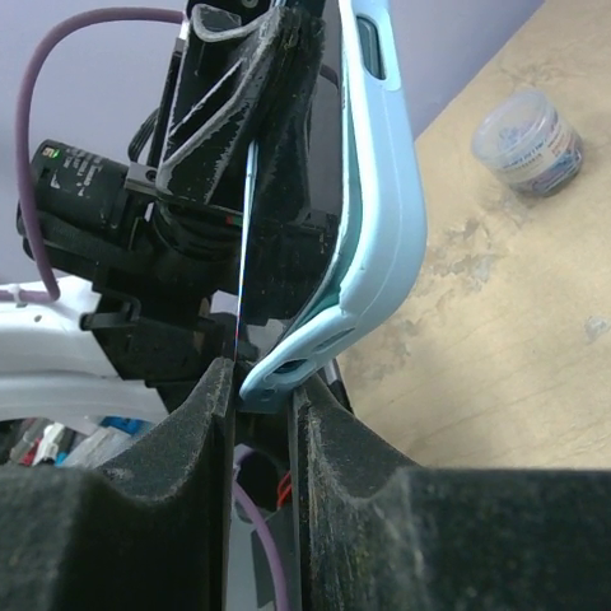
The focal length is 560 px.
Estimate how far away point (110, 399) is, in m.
0.401
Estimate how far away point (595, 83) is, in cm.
41.7
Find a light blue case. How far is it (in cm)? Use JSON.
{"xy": [368, 280], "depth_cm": 8.6}
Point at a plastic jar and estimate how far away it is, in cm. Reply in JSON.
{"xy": [526, 143], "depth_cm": 37.2}
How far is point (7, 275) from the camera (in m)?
0.694
